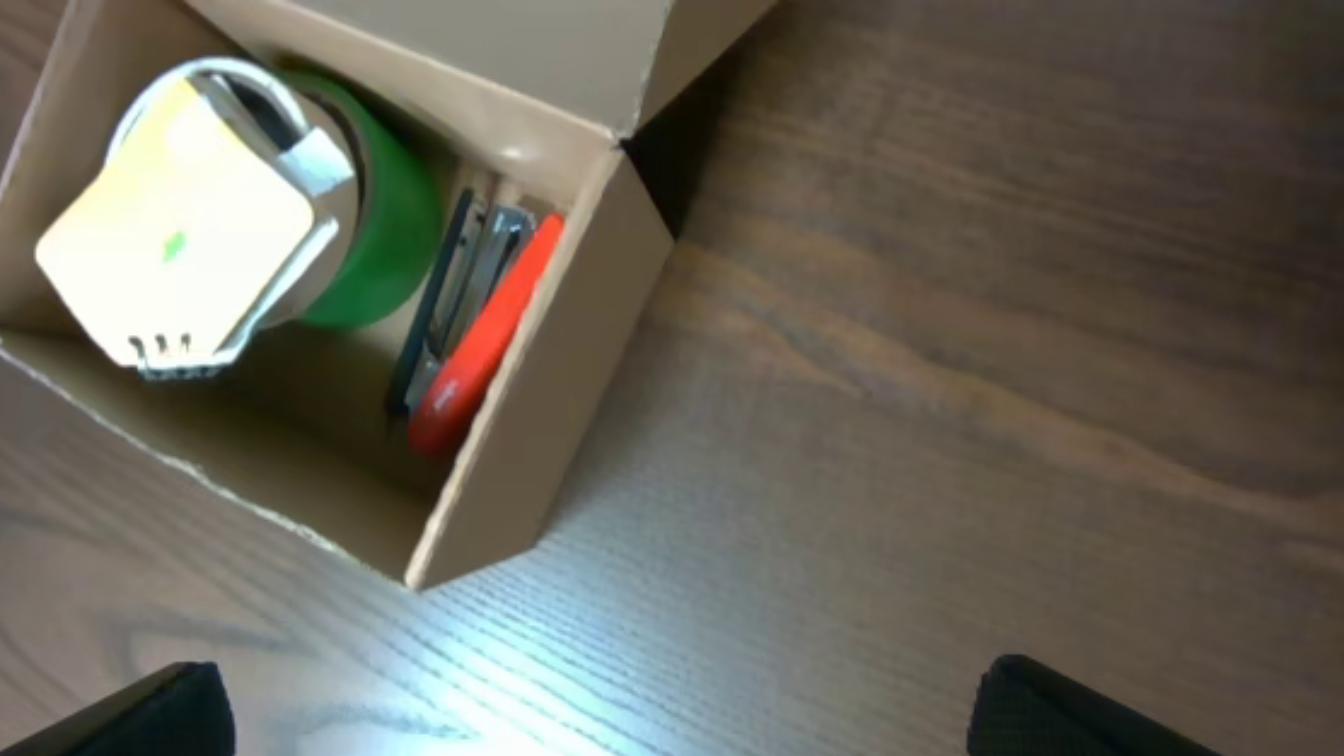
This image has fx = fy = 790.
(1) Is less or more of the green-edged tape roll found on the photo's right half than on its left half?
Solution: less
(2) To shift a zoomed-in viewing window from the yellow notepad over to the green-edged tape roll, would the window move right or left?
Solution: right
